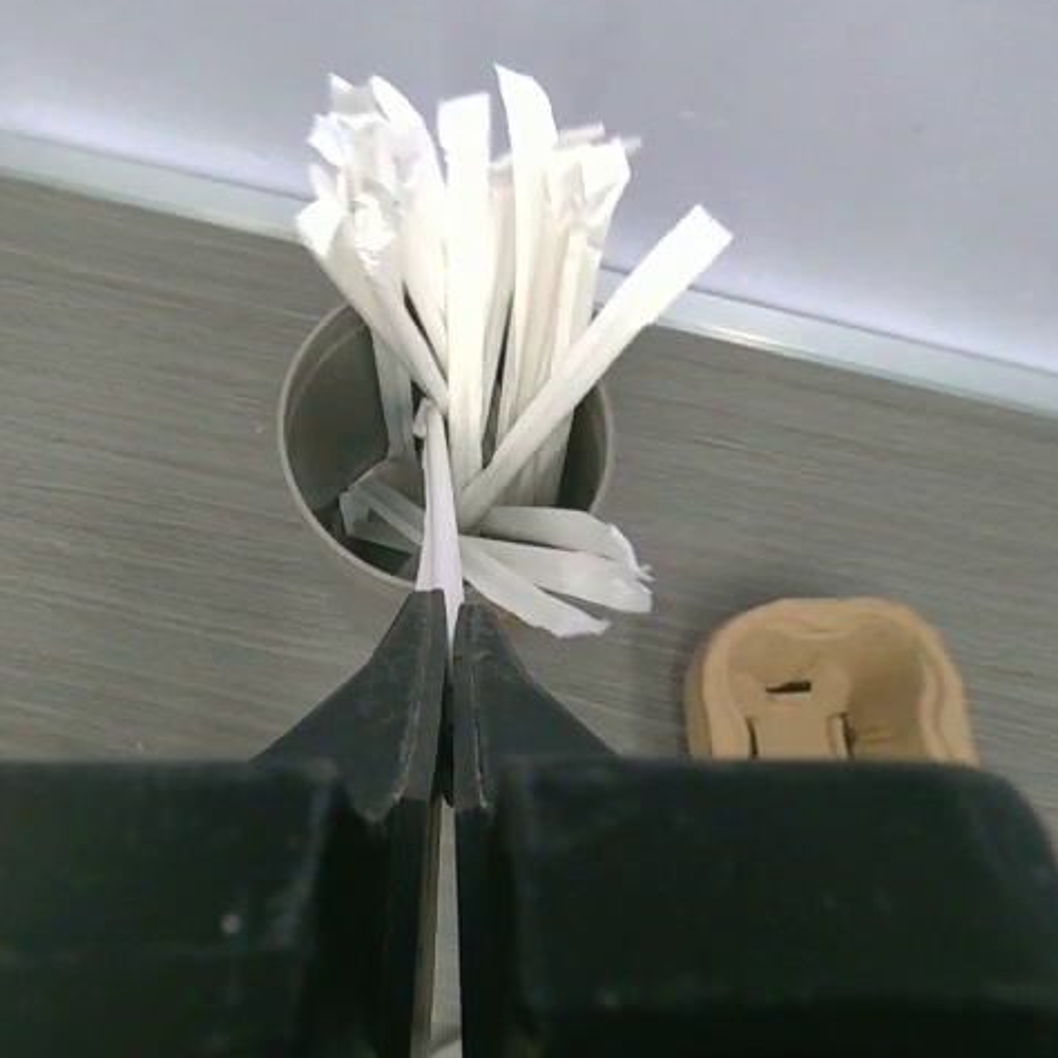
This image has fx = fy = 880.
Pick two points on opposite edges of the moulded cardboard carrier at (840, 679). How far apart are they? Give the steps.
Real span: about 10.8 cm
Opposite edges: (684, 677), (961, 682)
Apparent span = sqrt((961 - 684)^2 + (682 - 677)^2) = 277 px
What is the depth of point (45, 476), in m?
0.417
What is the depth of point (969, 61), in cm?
32.1
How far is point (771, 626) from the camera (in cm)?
34.9
